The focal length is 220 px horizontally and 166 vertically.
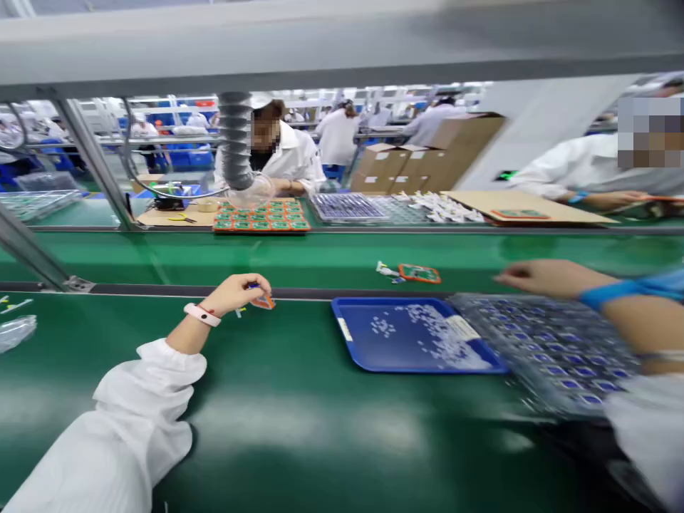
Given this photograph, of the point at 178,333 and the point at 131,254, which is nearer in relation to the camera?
the point at 178,333

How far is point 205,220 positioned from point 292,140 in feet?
1.92

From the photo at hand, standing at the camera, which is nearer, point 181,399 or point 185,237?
point 181,399

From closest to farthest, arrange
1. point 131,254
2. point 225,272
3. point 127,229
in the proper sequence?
point 127,229
point 131,254
point 225,272

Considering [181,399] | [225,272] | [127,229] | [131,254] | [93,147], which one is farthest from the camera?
[225,272]

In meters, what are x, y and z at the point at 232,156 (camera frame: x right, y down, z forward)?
(-0.249, -0.331, 0.493)

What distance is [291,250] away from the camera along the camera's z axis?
102.1 cm

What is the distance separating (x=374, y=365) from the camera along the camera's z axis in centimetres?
40.4

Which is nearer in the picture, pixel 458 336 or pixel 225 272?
pixel 458 336

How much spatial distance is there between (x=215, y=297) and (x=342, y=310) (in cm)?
26.8

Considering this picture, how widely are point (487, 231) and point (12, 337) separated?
1430mm

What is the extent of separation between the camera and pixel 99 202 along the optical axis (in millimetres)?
719

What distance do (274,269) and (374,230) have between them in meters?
0.45

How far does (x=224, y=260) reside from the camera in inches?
33.95

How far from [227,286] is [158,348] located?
0.14 metres

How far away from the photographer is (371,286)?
4.453 feet

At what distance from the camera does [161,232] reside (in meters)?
0.63

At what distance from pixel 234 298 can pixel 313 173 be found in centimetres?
98.0

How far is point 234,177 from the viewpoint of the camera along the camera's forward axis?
533 mm

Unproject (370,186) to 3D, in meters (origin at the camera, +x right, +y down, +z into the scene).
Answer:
(0.289, -1.101, 3.042)

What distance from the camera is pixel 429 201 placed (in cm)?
117.1

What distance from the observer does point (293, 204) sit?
2.942 feet

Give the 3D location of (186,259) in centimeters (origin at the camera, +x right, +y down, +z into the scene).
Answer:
(-61.3, 1.8, 77.4)
